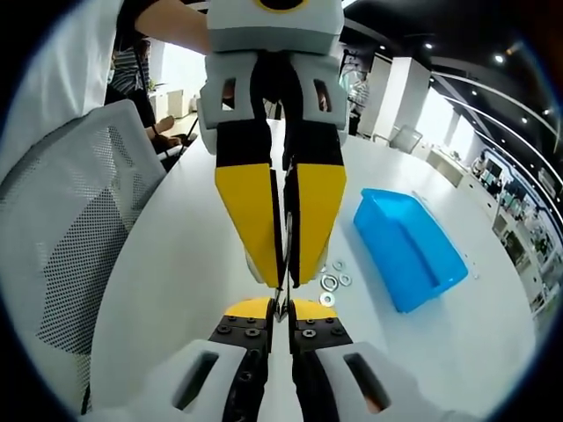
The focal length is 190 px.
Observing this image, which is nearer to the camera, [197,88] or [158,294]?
[158,294]

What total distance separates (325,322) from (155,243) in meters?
0.186

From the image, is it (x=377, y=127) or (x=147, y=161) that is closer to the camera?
(x=147, y=161)

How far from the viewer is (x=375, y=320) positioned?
146 millimetres

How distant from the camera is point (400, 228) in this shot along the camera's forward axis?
0.879 ft

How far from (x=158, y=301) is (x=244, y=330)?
110 millimetres

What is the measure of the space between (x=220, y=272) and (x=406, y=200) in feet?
0.964

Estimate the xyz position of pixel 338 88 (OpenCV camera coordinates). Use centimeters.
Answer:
(3.0, -6.9, 8.1)

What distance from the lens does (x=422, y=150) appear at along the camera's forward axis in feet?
7.363

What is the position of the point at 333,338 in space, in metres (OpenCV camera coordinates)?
(0.021, 0.052, 0.064)

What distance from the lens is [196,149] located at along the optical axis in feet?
1.192

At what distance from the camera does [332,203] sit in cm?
6.9

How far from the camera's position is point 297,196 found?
0.225 feet

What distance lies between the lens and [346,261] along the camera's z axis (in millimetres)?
201

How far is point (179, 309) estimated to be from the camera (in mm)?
125

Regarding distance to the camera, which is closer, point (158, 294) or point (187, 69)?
point (158, 294)

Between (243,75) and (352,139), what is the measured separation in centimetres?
73.2

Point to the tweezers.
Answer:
[279, 305]
